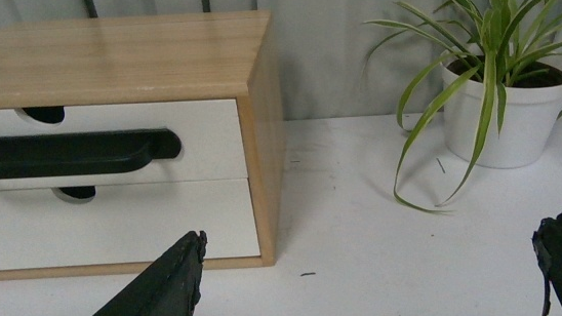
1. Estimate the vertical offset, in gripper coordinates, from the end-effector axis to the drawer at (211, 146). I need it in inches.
Down: 4.3 in
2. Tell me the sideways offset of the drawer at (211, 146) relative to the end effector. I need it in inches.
Left: 4.0 in
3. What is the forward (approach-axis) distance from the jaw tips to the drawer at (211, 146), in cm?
22.6 cm
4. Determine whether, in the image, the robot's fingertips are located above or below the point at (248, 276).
Above
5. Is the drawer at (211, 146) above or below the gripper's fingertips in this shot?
Above
